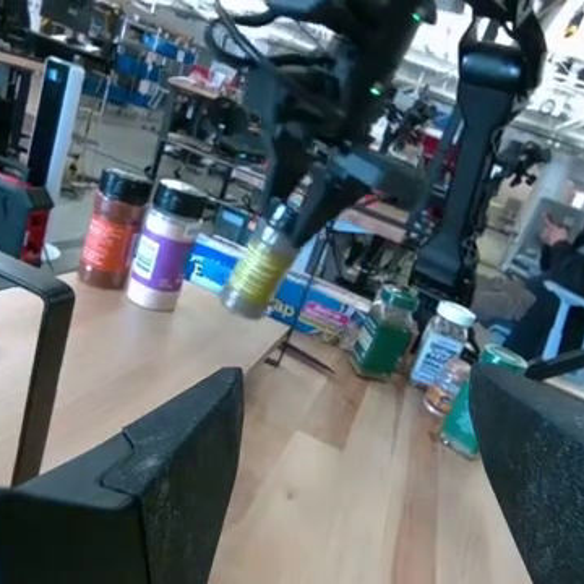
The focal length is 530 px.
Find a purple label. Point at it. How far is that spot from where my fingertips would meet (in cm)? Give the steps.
Where the fingertips would meet: at (351, 389), depth ≈ 11.0 cm
Purple label: at (161, 252), depth ≈ 45.4 cm
Forward = object depth - fingertip depth = 45.4 - 11.0 = 34.4 cm
Right of the fingertips ≈ -13.2 cm
Down from the fingertips ≈ -5.8 cm
Distance = √(forward² + right² + down²) = √(34.4² + (-13.2)² + (-5.8)²) = 37.3 cm
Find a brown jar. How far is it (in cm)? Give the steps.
Pixel: (125, 187)
Opposite edges: (98, 285), (128, 173)
Size in the image = √((128 - 98)² + (285 - 173)²) = 116 px
Real size ≈ 10.6 cm
Depth = focal length · real size / size in the image = 530 · 10.6 / 116 = 48.4 cm
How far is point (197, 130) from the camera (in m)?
4.139
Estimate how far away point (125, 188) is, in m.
0.449
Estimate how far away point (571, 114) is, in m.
4.292
